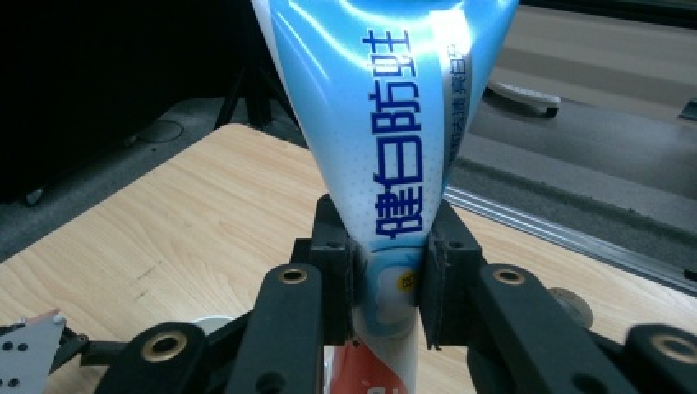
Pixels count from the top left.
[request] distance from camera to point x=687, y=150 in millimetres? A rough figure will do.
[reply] approx. 1567 mm
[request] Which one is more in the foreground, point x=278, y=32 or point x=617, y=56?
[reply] point x=278, y=32
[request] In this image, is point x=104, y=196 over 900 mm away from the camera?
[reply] yes
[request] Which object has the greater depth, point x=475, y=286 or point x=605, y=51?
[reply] point x=605, y=51
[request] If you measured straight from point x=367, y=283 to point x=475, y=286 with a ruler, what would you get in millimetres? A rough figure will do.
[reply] approx. 24 mm
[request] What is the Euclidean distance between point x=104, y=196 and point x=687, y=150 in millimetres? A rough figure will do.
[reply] approx. 2464 mm
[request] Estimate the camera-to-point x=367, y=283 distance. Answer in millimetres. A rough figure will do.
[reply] approx. 84 mm
